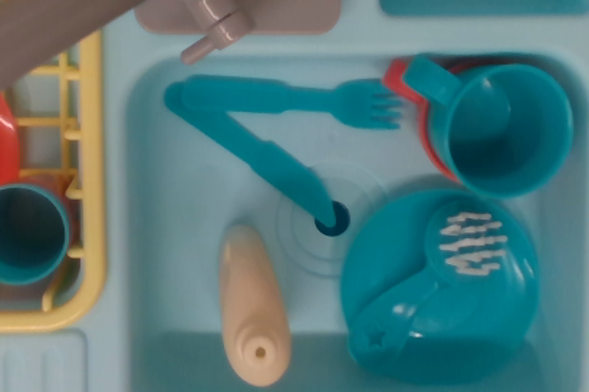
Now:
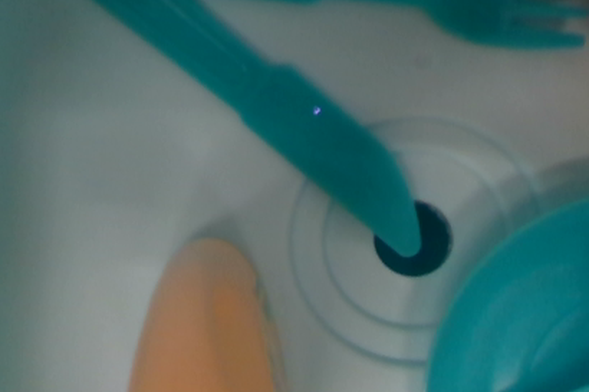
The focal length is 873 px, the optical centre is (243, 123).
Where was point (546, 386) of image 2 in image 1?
[393, 280]
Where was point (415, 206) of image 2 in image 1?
[332, 203]
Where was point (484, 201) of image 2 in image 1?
[363, 199]
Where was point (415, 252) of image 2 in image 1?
[333, 224]
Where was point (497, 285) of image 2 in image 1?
[370, 236]
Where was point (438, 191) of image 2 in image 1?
[342, 196]
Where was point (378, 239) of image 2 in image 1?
[316, 219]
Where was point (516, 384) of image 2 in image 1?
[380, 281]
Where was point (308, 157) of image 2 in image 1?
[282, 184]
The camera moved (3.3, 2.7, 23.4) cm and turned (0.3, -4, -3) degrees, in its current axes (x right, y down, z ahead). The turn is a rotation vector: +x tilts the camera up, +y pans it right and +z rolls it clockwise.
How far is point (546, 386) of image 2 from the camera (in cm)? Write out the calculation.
Match in image 1: (393, 280)
Lens distortion: small
Without the rotation = (393, 280) rotated by (-0.3, 4, 3) degrees = (448, 296)
Disparity in x = 448 - 546 = -98 px
Pixels from centre = 448 - 243 = 205 px
Depth = (focal length · move right - pixels from centre · move ahead) / disparity = (873 · 3.3 - 205 · 23.4) / (-98) = (2880.9 - 4797) / (-98) = -1916.1 / (-98) = 19.6 cm
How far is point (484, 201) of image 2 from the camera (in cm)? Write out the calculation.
Match in image 1: (363, 199)
Lens distortion: small
Without the rotation = (363, 199) rotated by (-0.3, 4, 3) degrees = (422, 212)
Disparity in x = 422 - 484 = -62 px
Pixels from centre = 422 - 243 = 179 px
Depth = (focal length · move right - pixels from centre · move ahead) / disparity = (873 · 3.3 - 179 · 23.4) / (-62) = (2880.9 - 4188.6) / (-62) = -1307.7 / (-62) = 21.1 cm
